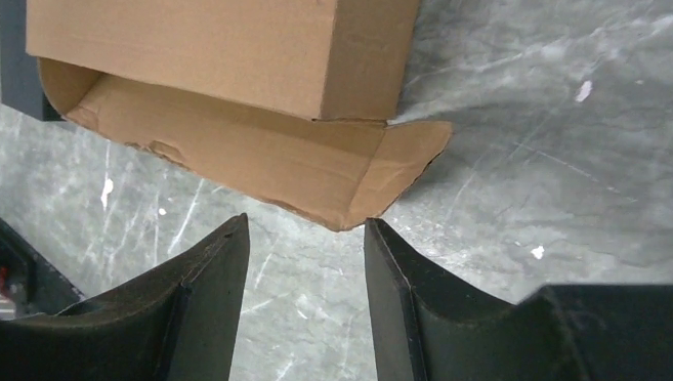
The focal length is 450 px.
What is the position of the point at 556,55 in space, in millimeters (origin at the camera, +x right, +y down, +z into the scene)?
(87, -53, 175)

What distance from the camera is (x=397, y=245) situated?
111 mm

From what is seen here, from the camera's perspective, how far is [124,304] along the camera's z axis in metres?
0.074

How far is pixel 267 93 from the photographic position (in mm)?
177

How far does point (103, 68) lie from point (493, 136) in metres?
0.210

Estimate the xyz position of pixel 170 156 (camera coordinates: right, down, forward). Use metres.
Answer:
(-0.103, -0.021, 0.271)

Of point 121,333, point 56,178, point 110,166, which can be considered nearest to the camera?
point 121,333

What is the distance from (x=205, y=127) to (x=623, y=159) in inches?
8.40

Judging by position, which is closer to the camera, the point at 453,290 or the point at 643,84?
the point at 453,290

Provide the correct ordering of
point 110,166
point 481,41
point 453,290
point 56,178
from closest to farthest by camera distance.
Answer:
point 453,290
point 481,41
point 110,166
point 56,178

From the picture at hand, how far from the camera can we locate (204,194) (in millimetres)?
310

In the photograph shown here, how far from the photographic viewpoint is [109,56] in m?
0.238

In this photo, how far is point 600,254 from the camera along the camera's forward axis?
0.581ft

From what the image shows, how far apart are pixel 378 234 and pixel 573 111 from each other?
0.107 metres

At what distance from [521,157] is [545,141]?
0.011 m

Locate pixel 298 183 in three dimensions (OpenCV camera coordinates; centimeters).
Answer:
(-2.0, -0.4, 22.7)

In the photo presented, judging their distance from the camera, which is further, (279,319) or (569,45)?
(279,319)

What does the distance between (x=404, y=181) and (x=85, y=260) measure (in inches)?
14.47

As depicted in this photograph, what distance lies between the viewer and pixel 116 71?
236mm

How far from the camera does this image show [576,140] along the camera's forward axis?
17.6 centimetres

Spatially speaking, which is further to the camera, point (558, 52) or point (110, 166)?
point (110, 166)

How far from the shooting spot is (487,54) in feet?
0.621

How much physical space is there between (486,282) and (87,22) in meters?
0.257
